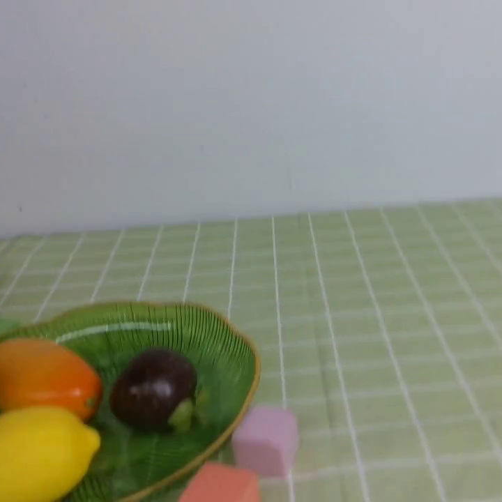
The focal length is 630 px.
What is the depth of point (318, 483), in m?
0.433
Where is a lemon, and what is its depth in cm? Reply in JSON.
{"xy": [23, 457], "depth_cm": 38.5}
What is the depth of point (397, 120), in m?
0.829
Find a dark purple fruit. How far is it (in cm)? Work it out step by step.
Position in the image: (153, 391)
Endpoints: (147, 432), (159, 349)
Size in the image = sqrt((159 - 147)^2 + (432 - 349)^2) = 84 px
True size ≈ 5.9 cm
Distance from the camera = focal length * true size / size in the image = 630 * 5.9 / 84 = 44.2 cm
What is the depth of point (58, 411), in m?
0.415
